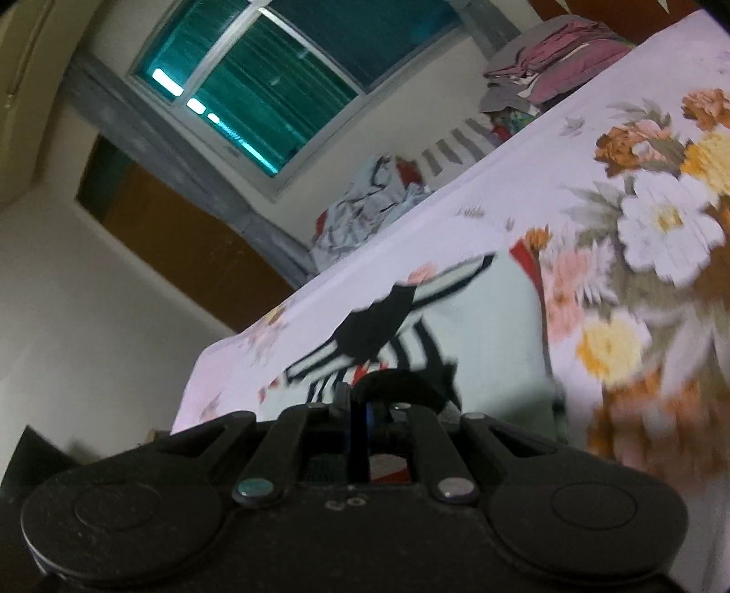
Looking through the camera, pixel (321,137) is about 72.4 inches away.
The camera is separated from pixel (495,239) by 16.1 inches.
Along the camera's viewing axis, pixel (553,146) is 16.1 inches out.
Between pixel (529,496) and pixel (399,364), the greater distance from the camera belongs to pixel (399,364).
